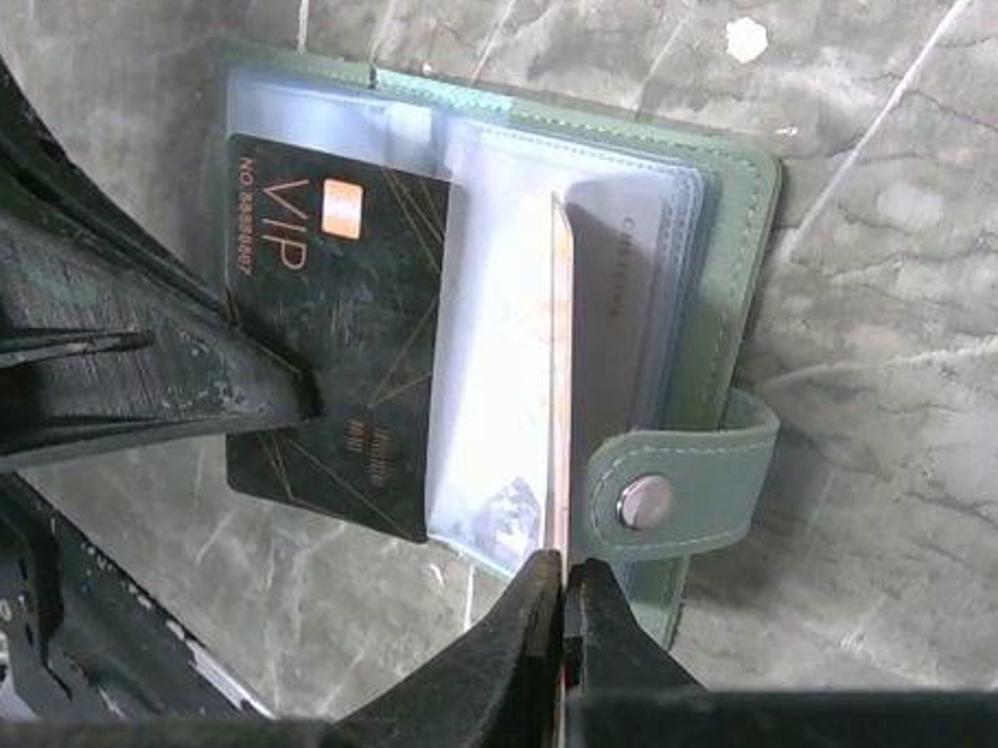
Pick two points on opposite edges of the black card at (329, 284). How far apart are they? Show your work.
Real span ~ 8.3 cm
Edges: (315, 510), (338, 158)
Span in the image = sqrt((338 - 315)**2 + (510 - 158)**2) = 353 px
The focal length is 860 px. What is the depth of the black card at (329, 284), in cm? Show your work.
Depth = focal length * real span / span in the image = 860 * 8.3 / 353 = 20.2 cm
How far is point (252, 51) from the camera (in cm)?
21.6
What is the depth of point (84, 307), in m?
0.183
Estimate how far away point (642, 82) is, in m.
0.155
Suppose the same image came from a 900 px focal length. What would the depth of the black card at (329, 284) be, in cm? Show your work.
Depth = focal length * real span / span in the image = 900 * 8.3 / 353 = 21.2 cm
